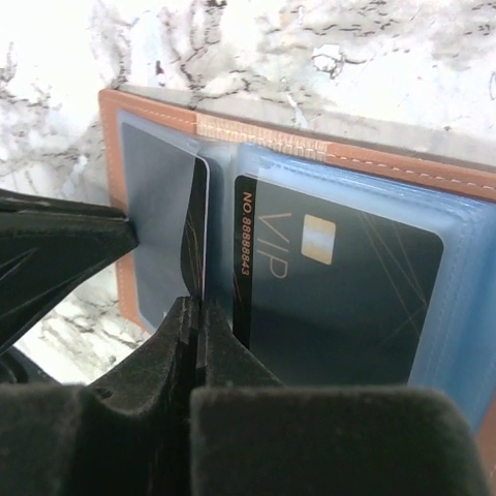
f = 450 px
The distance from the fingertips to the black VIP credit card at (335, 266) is 0.051 m.
